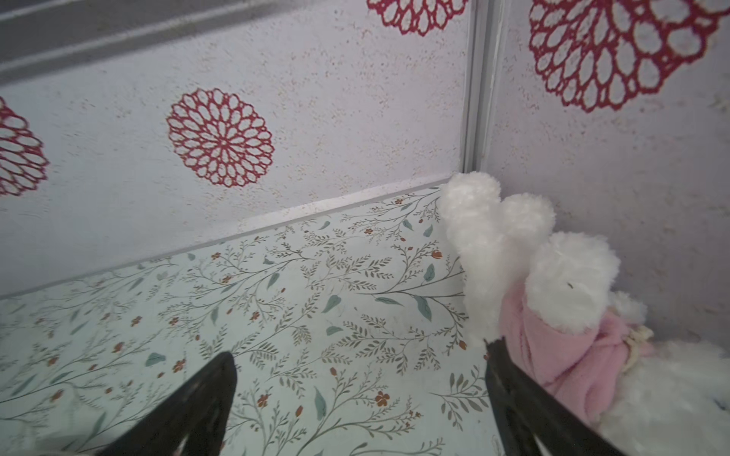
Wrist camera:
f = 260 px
Query: Need depth of pixel (99, 299) from the camera.
Result: approx. 47.1 cm
Query: Can you tell me whether pixel (160, 96) or pixel (580, 189) is closer to the camera?
Result: pixel (580, 189)
Query: Pixel (493, 309) or pixel (545, 378), farther from camera?
Result: pixel (493, 309)
Query: From where this photo was taken, how far away is pixel (503, 321)?
Result: approx. 22.6 cm
